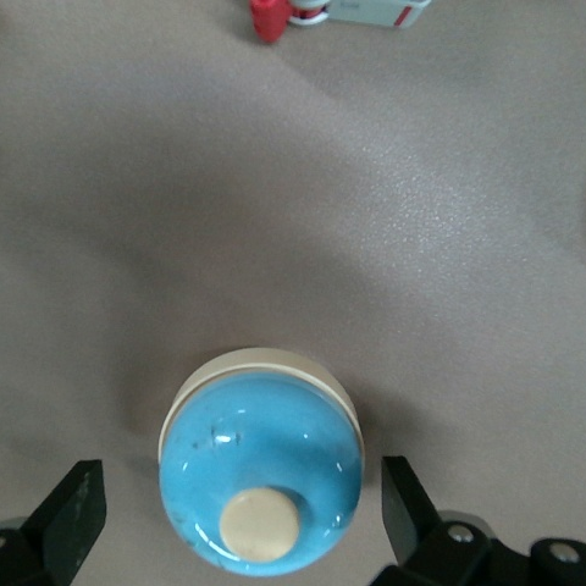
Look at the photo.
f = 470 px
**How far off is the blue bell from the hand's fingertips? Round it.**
0.05m from the fingertips.

